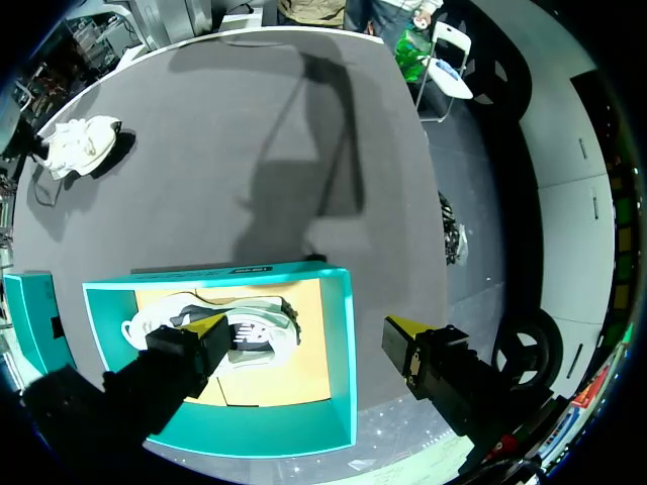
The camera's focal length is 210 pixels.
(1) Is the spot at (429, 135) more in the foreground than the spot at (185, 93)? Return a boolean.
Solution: false
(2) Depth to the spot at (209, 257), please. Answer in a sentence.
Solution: From the viewpoint of this photo, the spot at (209, 257) is 32.5 cm away.
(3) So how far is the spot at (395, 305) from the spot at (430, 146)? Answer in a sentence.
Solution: As the crow flies, the spot at (395, 305) to the spot at (430, 146) is 142.6 cm.
